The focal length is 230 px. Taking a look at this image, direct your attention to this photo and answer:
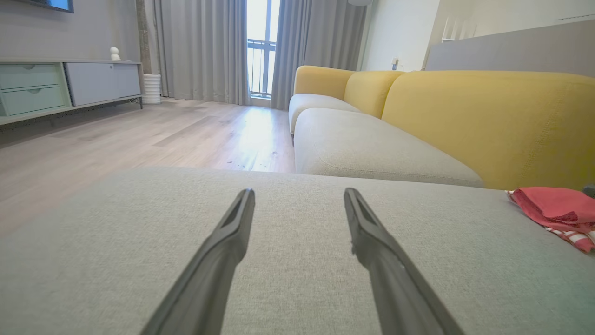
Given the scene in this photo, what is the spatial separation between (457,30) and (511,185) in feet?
4.854

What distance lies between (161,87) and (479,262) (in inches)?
162.65

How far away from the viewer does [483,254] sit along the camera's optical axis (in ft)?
0.885

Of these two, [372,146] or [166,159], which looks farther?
[166,159]

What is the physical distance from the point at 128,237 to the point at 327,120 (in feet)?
3.256

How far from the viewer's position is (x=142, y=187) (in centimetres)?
35.2

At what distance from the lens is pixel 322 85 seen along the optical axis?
2672 millimetres

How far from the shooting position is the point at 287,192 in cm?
36.9

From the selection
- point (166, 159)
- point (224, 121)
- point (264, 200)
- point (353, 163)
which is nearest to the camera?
point (264, 200)

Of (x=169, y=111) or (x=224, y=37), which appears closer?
(x=169, y=111)

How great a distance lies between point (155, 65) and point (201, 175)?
11.505 ft

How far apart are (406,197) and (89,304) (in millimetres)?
429

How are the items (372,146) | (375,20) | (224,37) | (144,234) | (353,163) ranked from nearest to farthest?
(144,234)
(353,163)
(372,146)
(375,20)
(224,37)

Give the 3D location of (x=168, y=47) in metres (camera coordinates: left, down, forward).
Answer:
(1.873, -1.880, 3.225)

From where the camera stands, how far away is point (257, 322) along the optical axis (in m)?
0.179

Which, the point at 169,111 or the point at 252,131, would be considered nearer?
the point at 252,131

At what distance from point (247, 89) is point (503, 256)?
3.703m

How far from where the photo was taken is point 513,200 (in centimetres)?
43.2

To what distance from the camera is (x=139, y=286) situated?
0.638ft

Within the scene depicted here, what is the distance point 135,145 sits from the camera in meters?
1.497

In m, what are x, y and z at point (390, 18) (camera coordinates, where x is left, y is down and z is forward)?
(-0.980, -1.676, 2.342)

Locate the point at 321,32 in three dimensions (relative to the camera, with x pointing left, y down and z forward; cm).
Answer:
(-34.8, -207.7, 323.1)

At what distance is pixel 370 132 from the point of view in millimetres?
944
